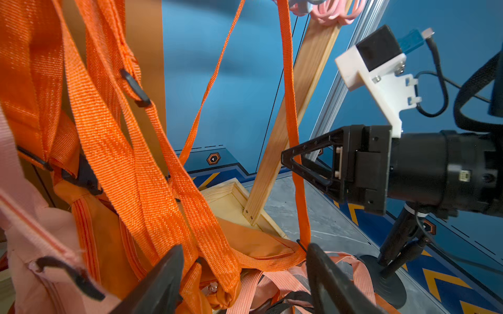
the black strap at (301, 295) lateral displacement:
Right by 10.6 cm
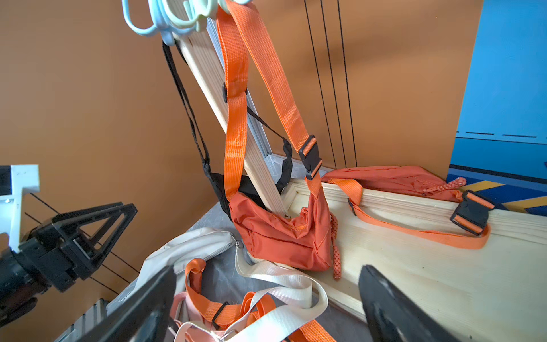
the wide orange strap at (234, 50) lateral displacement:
Left by 4.4 cm
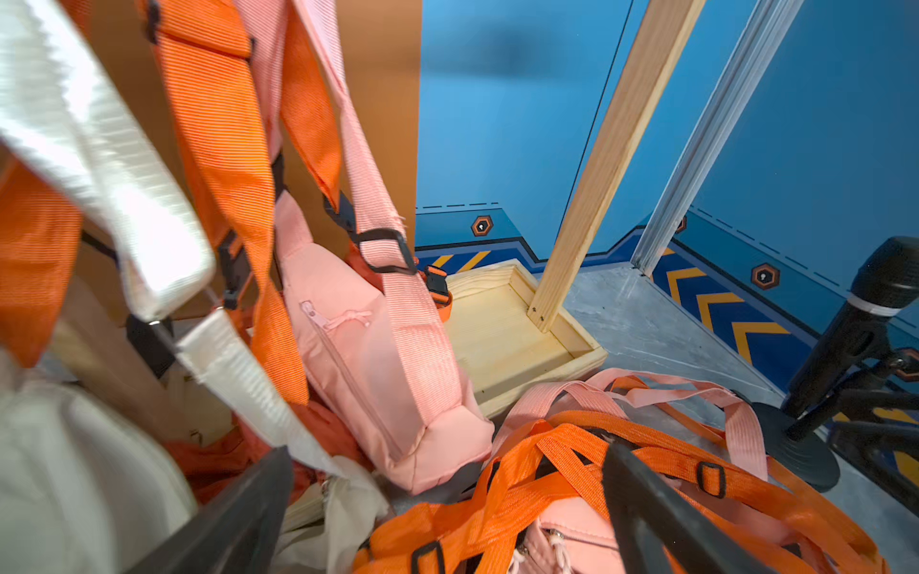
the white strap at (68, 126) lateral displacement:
Left by 15.6 cm
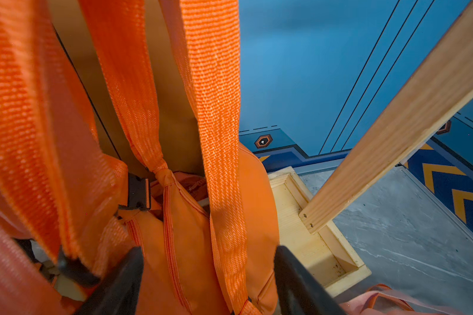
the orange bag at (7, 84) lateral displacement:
Left by 5.4 cm
